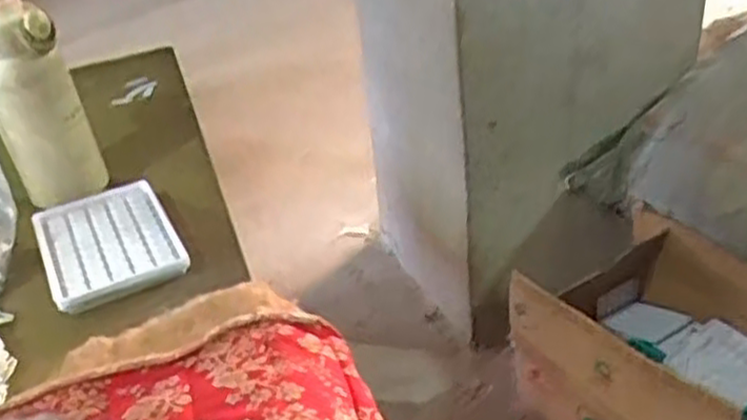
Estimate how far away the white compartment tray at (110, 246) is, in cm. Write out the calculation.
Opposite edges: (44, 270), (174, 226)
Actual size ~ 10.6 cm
Apparent size = sqrt((174 - 44)**2 + (270 - 226)**2) = 137 px
Focal length ~ 800 px
Distance from the camera = focal length * actual size / apparent size = 800 * 10.6 / 137 = 61.9 cm
